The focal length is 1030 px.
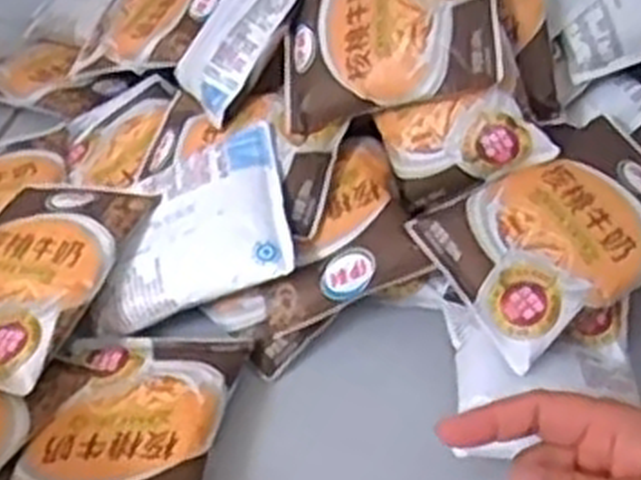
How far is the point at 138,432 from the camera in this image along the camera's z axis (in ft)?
1.646

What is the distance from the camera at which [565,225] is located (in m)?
0.519

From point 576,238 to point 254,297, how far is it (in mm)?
175

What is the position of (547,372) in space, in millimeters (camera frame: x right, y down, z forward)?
(112, 65, 505)

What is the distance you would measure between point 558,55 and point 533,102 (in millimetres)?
42

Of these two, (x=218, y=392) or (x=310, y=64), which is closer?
(x=218, y=392)

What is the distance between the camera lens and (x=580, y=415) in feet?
1.395

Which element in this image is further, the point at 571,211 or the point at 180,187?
the point at 180,187

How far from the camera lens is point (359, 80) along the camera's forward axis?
56.6 centimetres

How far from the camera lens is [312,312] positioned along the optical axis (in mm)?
553

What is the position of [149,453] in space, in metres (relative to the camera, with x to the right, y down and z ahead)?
(-0.077, 0.097, 0.491)

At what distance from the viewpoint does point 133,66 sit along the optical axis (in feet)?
2.392

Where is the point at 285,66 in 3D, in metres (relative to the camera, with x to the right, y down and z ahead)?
(-0.021, -0.103, 0.610)

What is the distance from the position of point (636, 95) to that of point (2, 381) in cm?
37.0

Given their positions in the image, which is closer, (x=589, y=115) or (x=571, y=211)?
(x=571, y=211)

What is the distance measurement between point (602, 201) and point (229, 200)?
0.659 ft

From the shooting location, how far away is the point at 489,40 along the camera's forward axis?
54.0 cm

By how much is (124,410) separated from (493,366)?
179 mm

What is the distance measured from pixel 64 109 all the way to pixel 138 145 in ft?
0.350

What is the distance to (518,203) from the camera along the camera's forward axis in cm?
53.2

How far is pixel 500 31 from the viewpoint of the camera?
55.4 cm
